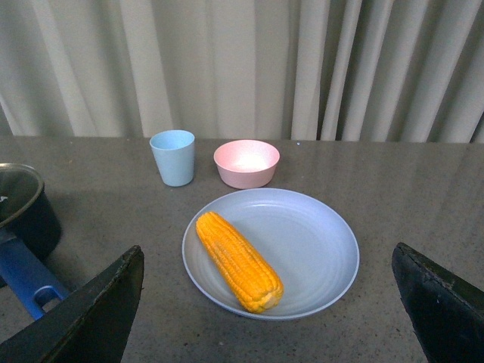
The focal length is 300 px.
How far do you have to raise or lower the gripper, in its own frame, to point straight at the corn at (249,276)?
down by 176 mm

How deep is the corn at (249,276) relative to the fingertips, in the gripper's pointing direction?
154 mm

